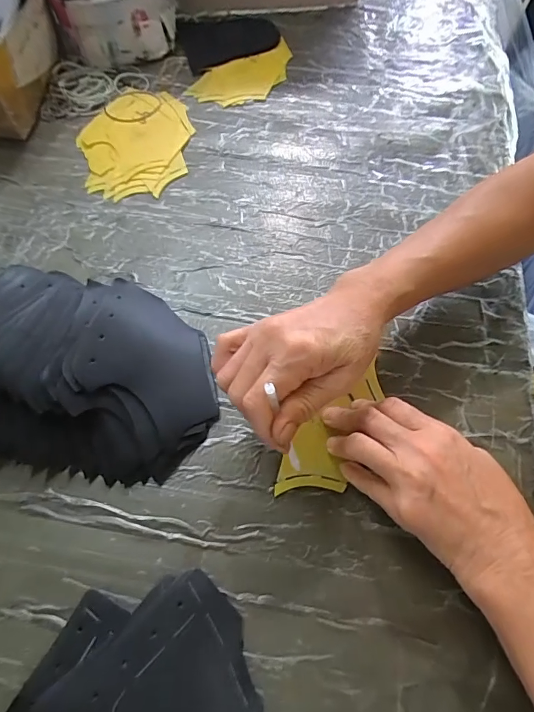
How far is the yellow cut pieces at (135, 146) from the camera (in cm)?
48.4
